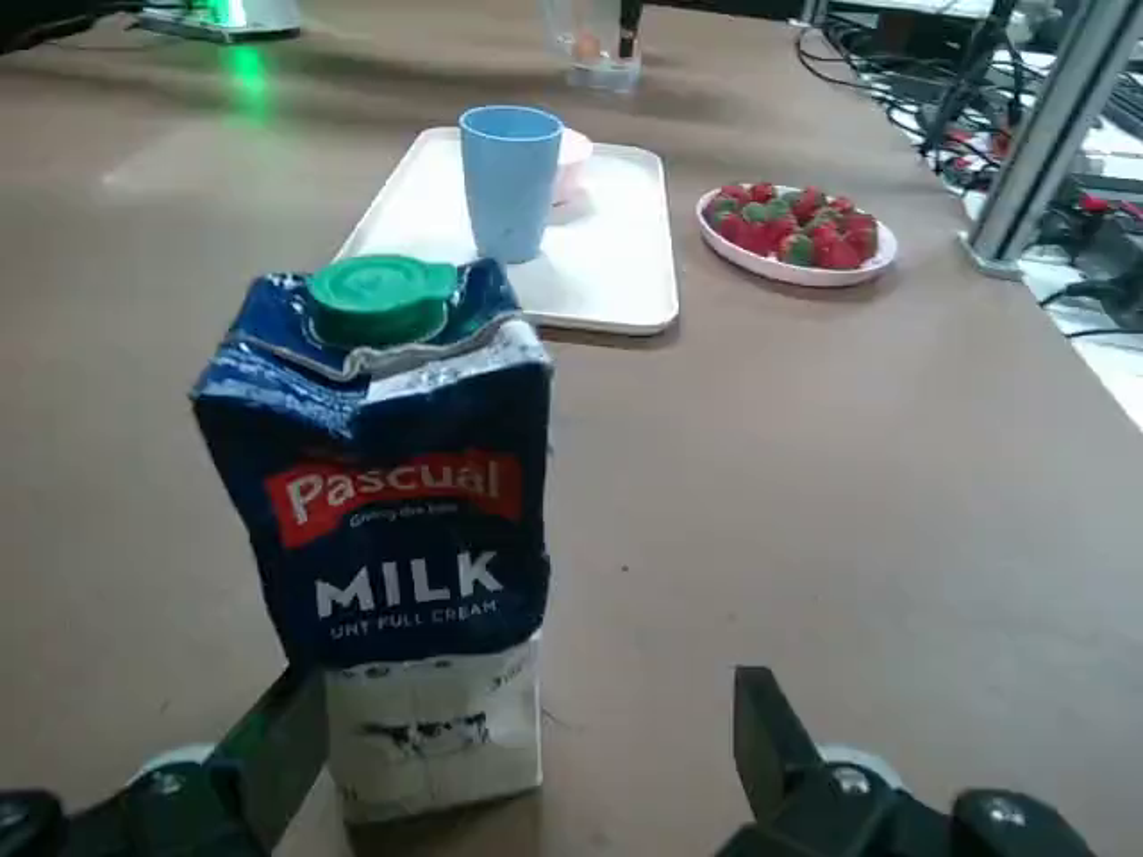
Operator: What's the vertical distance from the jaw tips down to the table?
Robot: ~13.3 cm
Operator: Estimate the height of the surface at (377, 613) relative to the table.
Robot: ~12.8 cm
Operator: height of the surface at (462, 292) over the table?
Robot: ~19.0 cm
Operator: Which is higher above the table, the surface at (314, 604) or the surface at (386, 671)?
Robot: The surface at (314, 604)
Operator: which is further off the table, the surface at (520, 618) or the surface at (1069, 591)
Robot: The surface at (520, 618)
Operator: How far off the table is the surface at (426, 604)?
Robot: ~12.9 cm
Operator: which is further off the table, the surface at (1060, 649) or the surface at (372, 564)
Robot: The surface at (372, 564)
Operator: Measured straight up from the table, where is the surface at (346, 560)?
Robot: ~14.9 cm
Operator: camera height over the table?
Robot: ~27.7 cm
